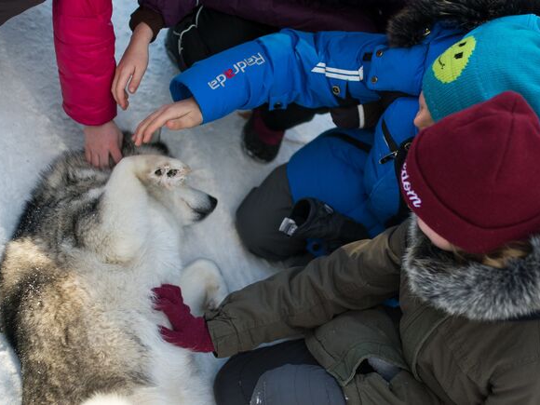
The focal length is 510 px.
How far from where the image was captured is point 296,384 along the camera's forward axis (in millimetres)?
2161

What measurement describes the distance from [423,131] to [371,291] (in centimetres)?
95

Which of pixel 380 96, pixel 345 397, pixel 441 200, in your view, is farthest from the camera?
pixel 380 96

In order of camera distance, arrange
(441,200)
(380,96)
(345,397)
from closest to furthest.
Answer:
(441,200), (345,397), (380,96)

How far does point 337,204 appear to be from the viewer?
9.44ft

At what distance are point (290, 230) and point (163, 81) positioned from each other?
4.31 feet

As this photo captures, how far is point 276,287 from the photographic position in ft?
8.05

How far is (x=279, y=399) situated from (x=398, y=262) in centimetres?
76

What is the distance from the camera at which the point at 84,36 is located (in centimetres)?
230

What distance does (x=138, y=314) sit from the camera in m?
2.32

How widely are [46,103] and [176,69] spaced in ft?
2.89

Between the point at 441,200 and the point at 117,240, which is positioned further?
the point at 117,240

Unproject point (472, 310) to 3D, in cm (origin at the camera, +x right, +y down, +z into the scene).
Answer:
(65, 35, 165)

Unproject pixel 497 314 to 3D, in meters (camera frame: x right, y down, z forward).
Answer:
(0.72, 0.35, 1.61)

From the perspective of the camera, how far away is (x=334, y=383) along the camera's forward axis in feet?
7.07

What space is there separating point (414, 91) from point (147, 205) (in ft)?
4.59

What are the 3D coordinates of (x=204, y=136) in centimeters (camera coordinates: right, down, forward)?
(-43, -43, 327)

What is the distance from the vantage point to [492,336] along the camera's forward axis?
1.77 metres

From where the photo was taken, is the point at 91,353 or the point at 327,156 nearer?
the point at 91,353

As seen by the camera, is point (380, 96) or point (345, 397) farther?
point (380, 96)

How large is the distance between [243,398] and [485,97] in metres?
1.71

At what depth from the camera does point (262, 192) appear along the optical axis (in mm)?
3088

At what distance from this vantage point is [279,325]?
7.85ft
